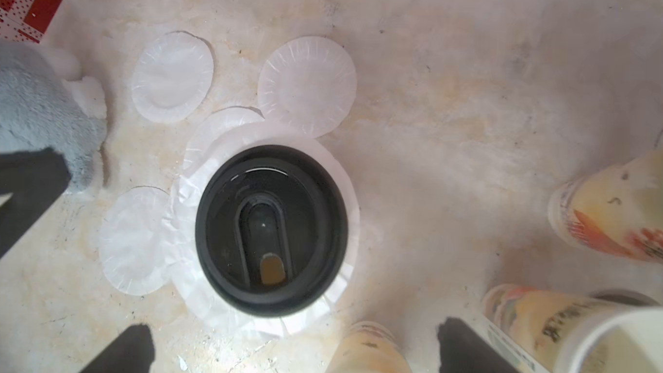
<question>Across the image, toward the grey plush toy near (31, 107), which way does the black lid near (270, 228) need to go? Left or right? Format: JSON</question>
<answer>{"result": "left"}</answer>
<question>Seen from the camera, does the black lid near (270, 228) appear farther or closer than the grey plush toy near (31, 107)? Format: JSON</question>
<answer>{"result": "closer"}</answer>
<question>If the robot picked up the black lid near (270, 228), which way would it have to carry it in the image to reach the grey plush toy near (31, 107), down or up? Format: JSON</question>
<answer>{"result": "up"}</answer>
